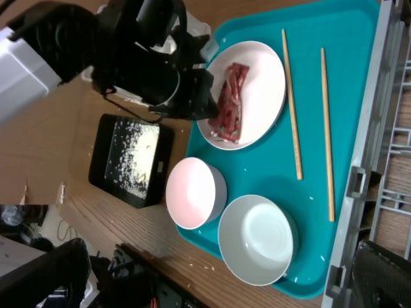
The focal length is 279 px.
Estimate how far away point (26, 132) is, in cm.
83.8
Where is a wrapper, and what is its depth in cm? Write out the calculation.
Pixel: (231, 103)
Endpoints: (222, 139), (233, 63)
Apparent size = √((233 - 222)² + (139 - 63)²) = 77 px
Actual size ≈ 13.4 cm
Depth = focal length × actual size / apparent size = 279 × 13.4 / 77 = 48.6 cm
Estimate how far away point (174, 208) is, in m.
0.494
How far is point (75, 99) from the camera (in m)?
0.912
